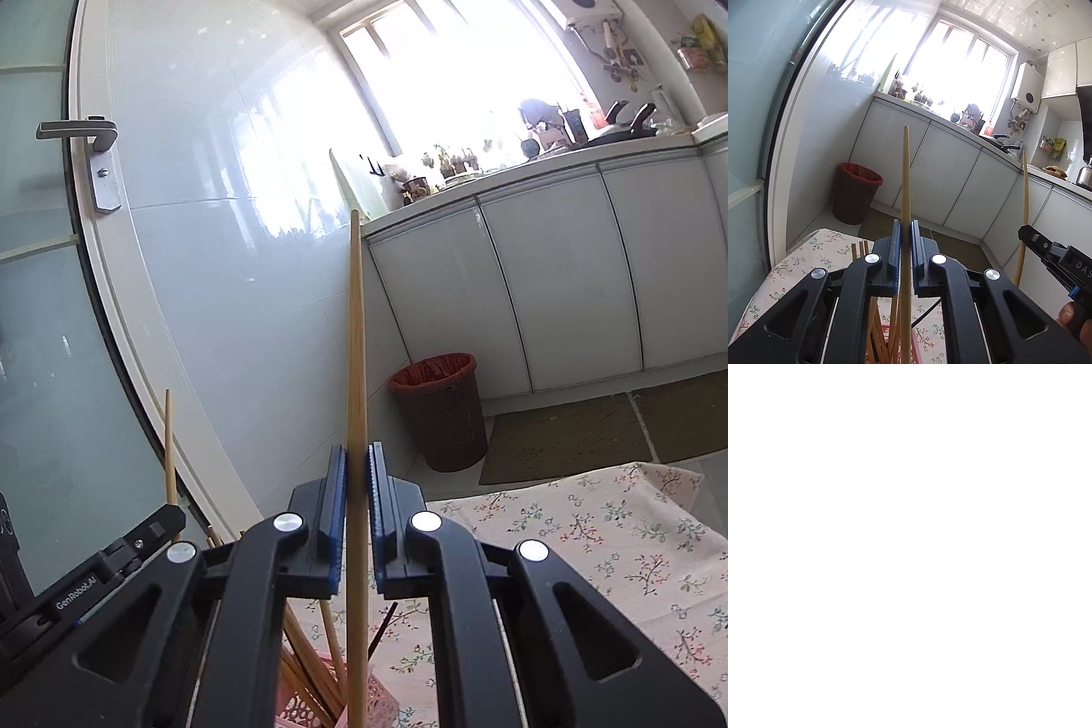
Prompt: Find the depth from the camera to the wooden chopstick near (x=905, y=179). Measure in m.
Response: Approximately 0.147 m.

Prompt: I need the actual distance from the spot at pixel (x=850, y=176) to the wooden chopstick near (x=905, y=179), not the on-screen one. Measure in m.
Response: Straight line: 0.757 m.

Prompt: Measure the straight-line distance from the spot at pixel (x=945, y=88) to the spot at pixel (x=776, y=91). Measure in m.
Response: It's about 1.782 m.

